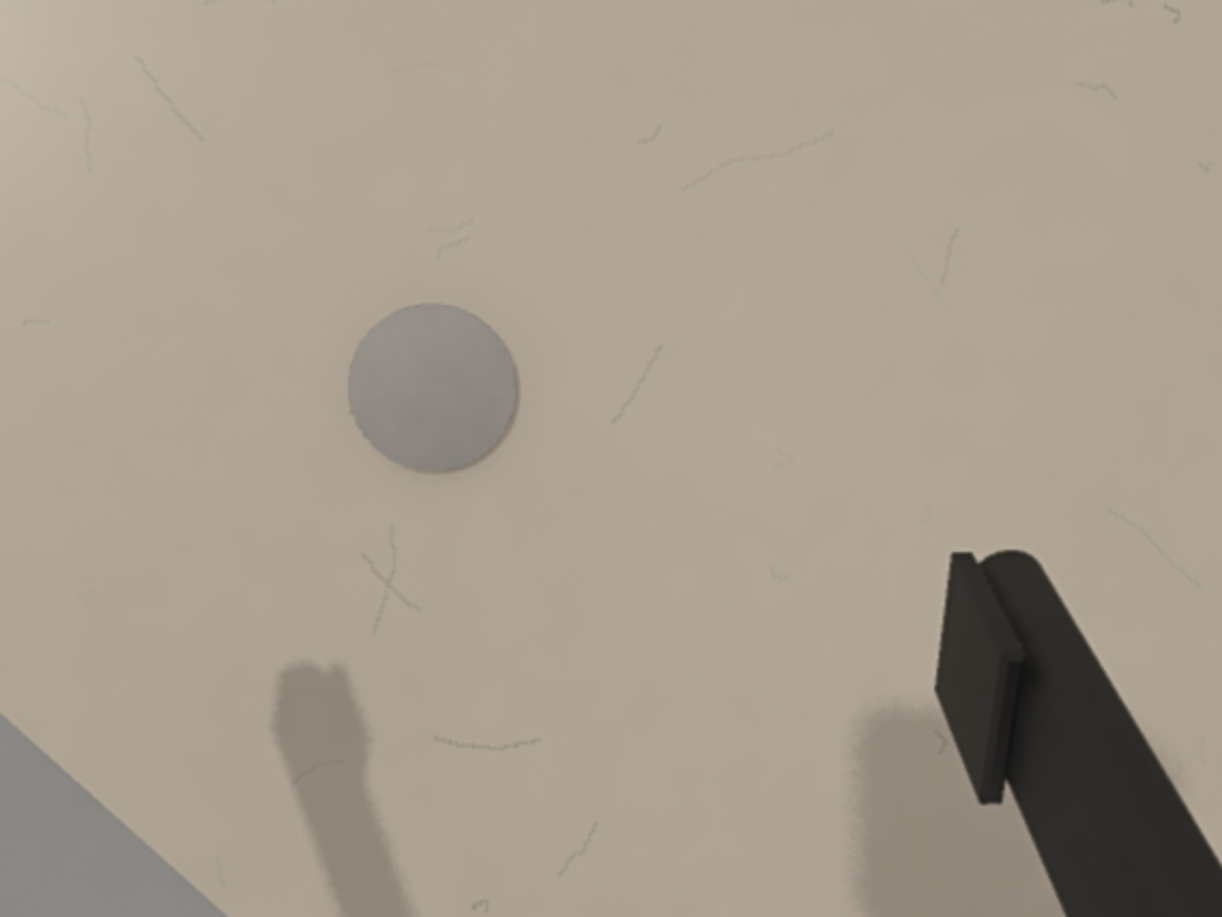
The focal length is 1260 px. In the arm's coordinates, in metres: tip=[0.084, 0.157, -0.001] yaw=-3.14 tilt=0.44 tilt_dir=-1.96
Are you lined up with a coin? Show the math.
Coin: pixel (432, 387)
Where the gripper would land: (411, 521)
Offset right in the image ≈ 0.004 m
Offset up in the image ≈ 0.020 m
Image right, in the arm's axes = (cos(yaw), sin(yaw)) = (cos(-3.14), sin(-3.14)) = (-1.000, -0.002)
Image up, in the arm's axes = (-sin(yaw), cos(yaw)) = (0.002, -1.000)
Move = offset right × image right + offset up × image up = 0.004 × (-1.000, -0.002) + 0.020 × (0.002, -1.000) = (-0.004, -0.020) m
New position = tip + move = (0.084, 0.157) + (-0.004, -0.020) = (0.080, 0.137) m
Distance to move = √((-0.004)² + (-0.020)²) = 0.02040 m
Lined up (within 0.02 m)? 0.02040 ≥ 0.02, so no
